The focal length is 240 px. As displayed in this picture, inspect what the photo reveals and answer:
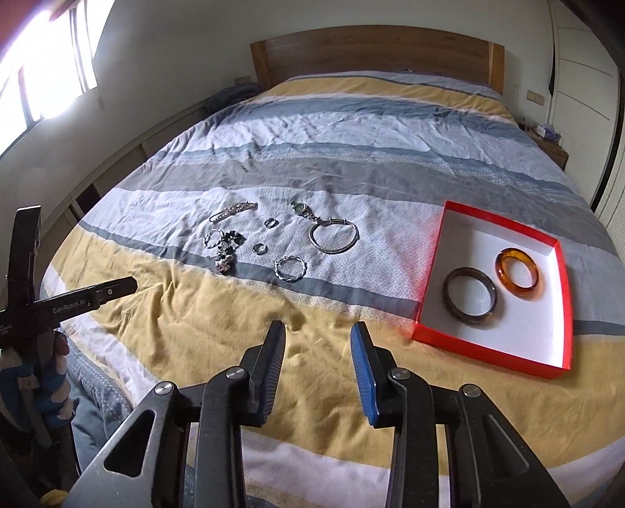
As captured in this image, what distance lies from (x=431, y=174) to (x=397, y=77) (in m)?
1.120

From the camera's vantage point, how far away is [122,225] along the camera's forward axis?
46.5 centimetres

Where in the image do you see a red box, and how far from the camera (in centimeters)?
(434, 269), 27.6 centimeters

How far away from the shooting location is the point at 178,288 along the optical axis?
1.023ft

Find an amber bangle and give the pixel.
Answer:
(517, 274)

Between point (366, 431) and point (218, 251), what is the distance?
313 millimetres

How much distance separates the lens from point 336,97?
1.005 metres

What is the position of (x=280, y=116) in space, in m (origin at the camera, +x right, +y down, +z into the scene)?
(-0.161, -0.634, 0.868)

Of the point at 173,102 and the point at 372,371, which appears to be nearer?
the point at 372,371

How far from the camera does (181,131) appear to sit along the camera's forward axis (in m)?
1.416

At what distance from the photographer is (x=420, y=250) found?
30.1cm

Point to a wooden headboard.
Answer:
(374, 51)

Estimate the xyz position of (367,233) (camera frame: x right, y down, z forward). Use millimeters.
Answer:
(70, -47, 337)

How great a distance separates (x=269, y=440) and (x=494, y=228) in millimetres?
392

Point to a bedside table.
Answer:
(551, 150)

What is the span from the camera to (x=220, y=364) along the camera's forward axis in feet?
0.745

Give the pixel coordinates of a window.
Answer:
(47,78)

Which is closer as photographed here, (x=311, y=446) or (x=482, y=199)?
(x=311, y=446)

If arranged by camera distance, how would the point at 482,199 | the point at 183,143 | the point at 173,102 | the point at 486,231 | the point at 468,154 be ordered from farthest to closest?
the point at 173,102, the point at 183,143, the point at 468,154, the point at 482,199, the point at 486,231

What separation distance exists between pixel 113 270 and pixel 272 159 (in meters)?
0.451

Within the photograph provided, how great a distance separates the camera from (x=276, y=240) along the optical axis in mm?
348

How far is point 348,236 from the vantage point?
339 millimetres

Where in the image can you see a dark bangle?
(470,294)
